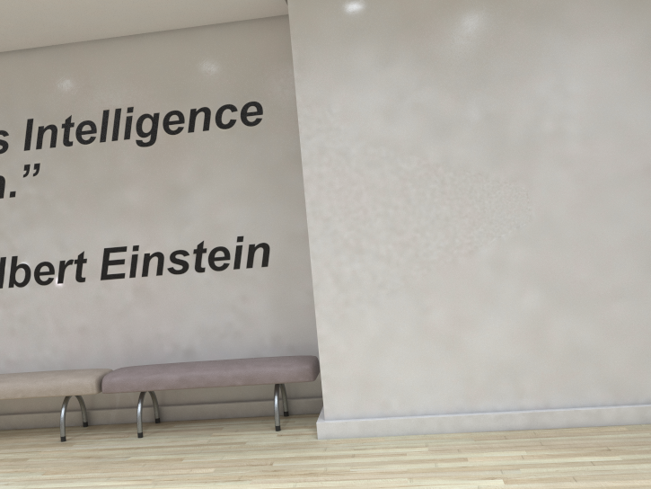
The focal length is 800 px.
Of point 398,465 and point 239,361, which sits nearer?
point 398,465

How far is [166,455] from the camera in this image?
237 inches

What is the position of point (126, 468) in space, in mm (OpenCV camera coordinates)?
(-1449, 1628, 5746)

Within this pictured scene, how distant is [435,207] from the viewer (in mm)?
6082

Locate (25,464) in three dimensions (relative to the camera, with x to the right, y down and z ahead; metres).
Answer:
(-2.32, 1.70, 6.06)

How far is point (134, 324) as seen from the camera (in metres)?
7.20

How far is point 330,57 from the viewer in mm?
6117

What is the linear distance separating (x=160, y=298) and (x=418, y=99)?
9.65 feet

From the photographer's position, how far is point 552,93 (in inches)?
235

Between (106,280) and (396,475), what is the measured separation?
3.41 meters

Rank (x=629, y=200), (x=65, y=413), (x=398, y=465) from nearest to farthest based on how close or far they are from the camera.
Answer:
(x=398, y=465) < (x=629, y=200) < (x=65, y=413)

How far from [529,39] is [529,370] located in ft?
8.08

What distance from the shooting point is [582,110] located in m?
5.96

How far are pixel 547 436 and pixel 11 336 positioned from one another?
15.7 feet

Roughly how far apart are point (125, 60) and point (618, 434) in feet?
16.7

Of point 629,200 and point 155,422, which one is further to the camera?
point 155,422

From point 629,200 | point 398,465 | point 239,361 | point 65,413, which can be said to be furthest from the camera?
point 65,413

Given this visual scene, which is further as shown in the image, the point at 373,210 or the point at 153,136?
the point at 153,136

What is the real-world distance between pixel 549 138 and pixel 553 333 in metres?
1.44

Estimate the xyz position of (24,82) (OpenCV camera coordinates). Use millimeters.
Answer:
(-2802, -1510, 7228)

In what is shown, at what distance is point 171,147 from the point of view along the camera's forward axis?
7.12m

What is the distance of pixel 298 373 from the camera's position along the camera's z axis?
21.3 ft

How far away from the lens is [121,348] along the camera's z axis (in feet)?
23.7
